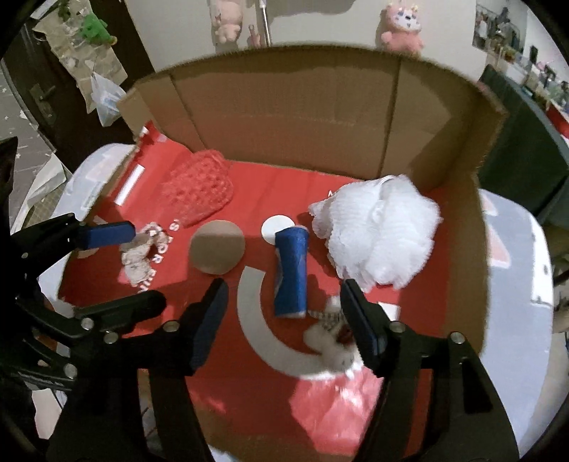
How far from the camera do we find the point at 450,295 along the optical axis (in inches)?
4.74

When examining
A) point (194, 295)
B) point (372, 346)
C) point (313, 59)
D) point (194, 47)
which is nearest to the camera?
point (372, 346)

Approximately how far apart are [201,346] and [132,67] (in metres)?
1.528

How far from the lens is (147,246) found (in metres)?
0.184

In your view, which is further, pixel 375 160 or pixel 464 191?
pixel 375 160

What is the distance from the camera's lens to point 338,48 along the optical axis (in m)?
0.109

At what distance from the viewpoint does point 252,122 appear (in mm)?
199

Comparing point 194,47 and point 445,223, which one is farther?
point 194,47

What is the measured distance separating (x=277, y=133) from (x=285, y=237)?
0.103m

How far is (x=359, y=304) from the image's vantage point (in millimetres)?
92

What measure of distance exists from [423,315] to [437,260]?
0.151 feet

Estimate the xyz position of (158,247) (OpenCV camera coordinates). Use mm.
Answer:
(-139, 19, 214)

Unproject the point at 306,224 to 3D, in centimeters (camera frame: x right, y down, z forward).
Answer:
(2.1, -0.6, 20.4)

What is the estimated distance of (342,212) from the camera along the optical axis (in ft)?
0.453

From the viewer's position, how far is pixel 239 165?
0.255 m

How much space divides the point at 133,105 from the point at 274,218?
22.6 cm

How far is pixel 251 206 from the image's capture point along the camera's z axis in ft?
0.732

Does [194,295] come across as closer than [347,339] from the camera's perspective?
No

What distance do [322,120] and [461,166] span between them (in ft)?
0.420

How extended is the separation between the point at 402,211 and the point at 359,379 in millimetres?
127

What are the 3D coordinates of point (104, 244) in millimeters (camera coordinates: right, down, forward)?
(-145, 12, 134)

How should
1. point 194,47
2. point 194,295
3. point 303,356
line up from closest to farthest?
point 303,356, point 194,295, point 194,47

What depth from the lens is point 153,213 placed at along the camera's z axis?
23.3 cm
